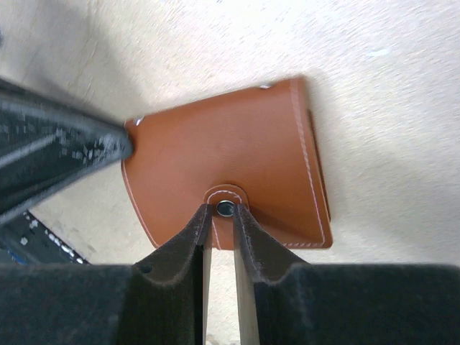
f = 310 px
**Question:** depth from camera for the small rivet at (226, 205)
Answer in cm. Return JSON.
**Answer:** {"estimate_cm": 15.1}

